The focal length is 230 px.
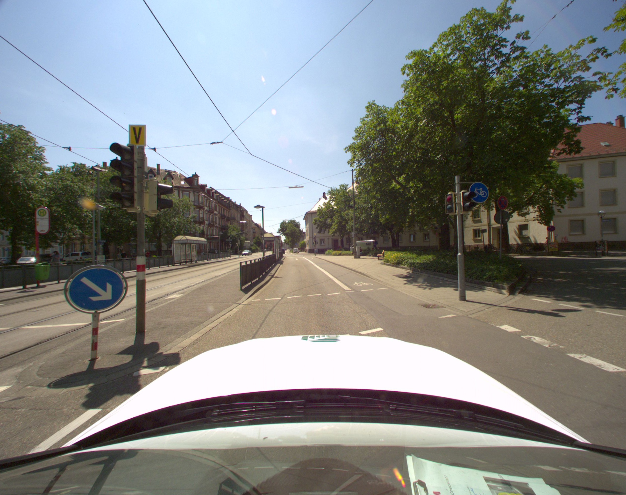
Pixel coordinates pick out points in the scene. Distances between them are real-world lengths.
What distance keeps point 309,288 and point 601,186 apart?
35810 mm

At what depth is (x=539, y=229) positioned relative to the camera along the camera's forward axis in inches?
1104

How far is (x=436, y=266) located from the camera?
1118cm

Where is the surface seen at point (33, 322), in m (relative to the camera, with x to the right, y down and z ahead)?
(-6.32, 1.68, 5.22)

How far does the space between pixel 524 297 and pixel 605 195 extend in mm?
32009

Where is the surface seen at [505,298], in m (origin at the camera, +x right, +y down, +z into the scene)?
(5.36, 1.48, 6.67)

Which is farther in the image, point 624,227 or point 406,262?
point 624,227

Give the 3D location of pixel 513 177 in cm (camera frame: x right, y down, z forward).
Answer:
(1125, -389, 1342)

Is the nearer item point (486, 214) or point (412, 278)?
point (412, 278)

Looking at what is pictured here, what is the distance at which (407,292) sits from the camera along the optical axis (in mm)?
8133

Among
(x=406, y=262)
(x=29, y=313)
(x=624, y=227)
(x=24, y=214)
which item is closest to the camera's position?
(x=29, y=313)

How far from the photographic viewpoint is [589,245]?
2548cm

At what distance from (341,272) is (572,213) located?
2962 cm

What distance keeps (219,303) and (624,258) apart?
83.7ft

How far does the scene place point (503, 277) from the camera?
311 inches

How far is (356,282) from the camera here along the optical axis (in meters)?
10.5

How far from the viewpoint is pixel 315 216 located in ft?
196

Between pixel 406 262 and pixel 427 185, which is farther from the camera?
pixel 406 262

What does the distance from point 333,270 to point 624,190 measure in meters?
33.5

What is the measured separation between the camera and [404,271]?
12966 millimetres

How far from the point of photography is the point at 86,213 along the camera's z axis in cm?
2227

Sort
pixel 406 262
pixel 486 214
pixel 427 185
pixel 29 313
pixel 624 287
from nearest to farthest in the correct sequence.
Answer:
pixel 29 313 < pixel 624 287 < pixel 427 185 < pixel 406 262 < pixel 486 214

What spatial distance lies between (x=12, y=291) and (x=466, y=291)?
1721 centimetres
